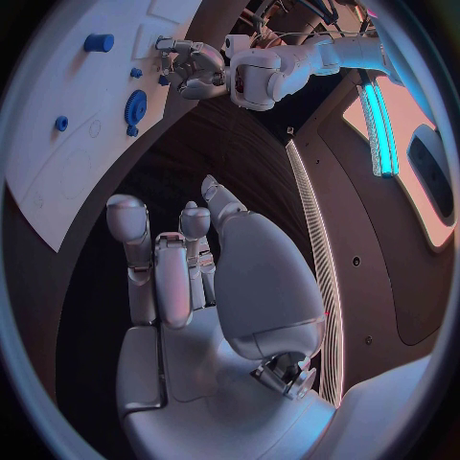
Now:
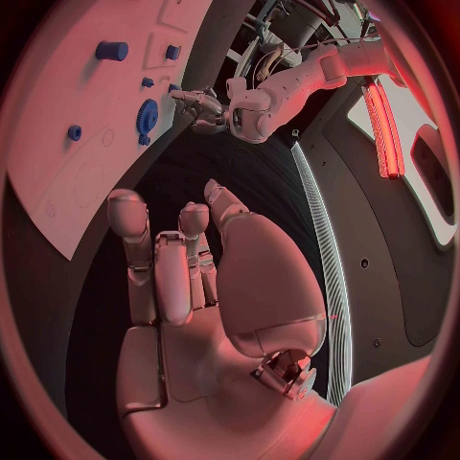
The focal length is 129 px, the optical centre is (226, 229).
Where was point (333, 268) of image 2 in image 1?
[325, 266]
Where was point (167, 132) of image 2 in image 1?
[157, 125]
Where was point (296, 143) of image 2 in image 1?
[291, 140]
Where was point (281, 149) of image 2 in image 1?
[275, 147]
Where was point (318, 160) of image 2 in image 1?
[312, 158]
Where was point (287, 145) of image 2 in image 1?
[282, 142]
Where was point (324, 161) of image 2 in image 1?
[318, 159]
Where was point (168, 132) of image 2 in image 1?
[158, 125]
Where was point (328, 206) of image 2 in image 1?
[321, 204]
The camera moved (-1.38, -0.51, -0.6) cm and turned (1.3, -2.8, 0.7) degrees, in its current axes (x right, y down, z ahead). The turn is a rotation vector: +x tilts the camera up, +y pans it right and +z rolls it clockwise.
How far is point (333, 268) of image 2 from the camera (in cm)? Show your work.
Match in image 1: (325, 266)
Lens distortion: too large to triangulate
Estimated depth ≈ 104.5 cm
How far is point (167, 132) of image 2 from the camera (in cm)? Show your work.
Match in image 1: (157, 125)
Lens distortion: too large to triangulate
Estimated depth ≈ 34.8 cm
